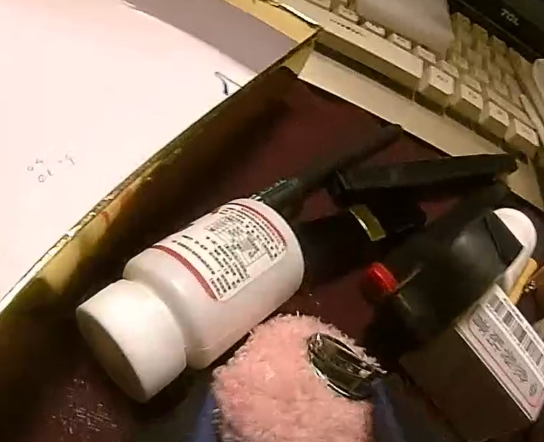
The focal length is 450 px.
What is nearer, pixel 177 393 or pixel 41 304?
pixel 41 304

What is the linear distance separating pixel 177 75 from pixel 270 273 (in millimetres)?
126

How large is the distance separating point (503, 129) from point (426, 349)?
0.19 metres

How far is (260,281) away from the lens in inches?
4.50

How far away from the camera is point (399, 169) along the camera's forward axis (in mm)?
206

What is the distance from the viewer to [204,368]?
11.3 centimetres

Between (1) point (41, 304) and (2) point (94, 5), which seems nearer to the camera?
(1) point (41, 304)

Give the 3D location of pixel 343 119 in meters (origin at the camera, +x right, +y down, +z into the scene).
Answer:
(0.037, -0.054, 0.234)

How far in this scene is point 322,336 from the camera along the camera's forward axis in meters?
0.12

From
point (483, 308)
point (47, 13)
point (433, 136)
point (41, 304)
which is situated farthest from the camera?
point (433, 136)

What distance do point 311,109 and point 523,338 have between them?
5.90 inches

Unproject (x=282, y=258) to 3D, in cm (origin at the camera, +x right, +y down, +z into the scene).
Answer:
(0.3, 1.0, 12.1)

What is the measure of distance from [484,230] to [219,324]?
0.09m

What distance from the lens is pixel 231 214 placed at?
128 mm

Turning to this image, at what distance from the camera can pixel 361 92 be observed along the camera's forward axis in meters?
0.25

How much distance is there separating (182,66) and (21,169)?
97 millimetres

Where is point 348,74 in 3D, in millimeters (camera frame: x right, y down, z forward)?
(44, -87, 254)

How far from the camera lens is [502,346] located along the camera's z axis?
132 mm

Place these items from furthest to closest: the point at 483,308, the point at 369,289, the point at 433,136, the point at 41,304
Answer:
the point at 433,136 > the point at 369,289 > the point at 483,308 > the point at 41,304

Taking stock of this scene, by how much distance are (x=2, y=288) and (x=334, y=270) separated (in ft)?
0.38

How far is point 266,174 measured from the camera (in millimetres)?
187

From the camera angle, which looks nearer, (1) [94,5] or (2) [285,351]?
(2) [285,351]

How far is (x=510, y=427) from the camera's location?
127 millimetres
